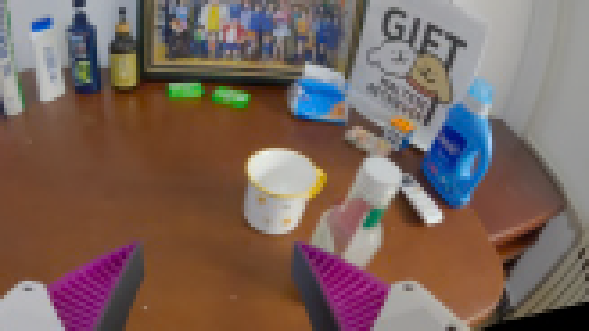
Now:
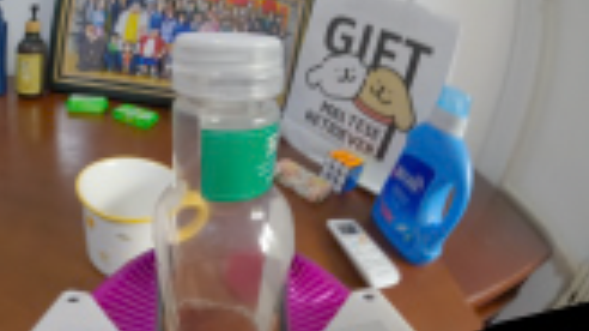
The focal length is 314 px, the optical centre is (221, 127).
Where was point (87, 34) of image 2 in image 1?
[173, 27]
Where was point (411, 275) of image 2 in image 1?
[450, 215]
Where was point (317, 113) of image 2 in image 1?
[377, 86]
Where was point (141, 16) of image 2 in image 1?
[221, 7]
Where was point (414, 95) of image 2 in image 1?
[453, 77]
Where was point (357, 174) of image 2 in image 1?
[410, 136]
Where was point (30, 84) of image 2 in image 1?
[127, 79]
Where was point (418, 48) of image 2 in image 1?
[455, 41]
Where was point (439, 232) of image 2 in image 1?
[470, 183]
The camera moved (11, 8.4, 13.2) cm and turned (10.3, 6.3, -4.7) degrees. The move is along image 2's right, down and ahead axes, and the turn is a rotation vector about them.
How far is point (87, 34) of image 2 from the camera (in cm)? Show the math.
Match in image 1: (173, 27)
Lens distortion: too large to triangulate
Estimated depth: about 64.2 cm
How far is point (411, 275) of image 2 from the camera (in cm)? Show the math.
Match in image 1: (450, 215)
Lens distortion: too large to triangulate
Estimated depth: about 33.1 cm
